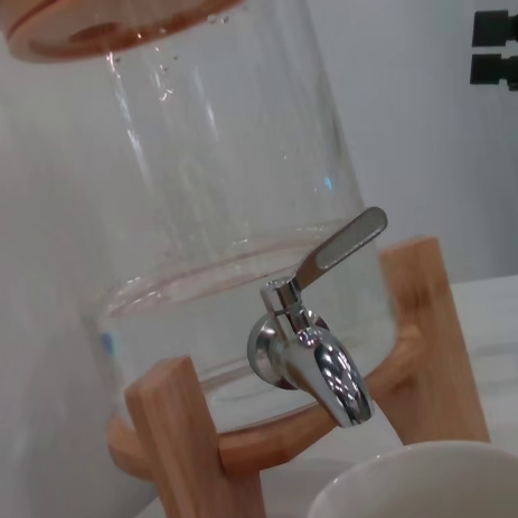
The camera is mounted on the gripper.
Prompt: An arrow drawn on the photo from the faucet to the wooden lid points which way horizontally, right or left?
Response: left

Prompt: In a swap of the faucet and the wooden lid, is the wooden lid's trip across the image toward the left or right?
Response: right

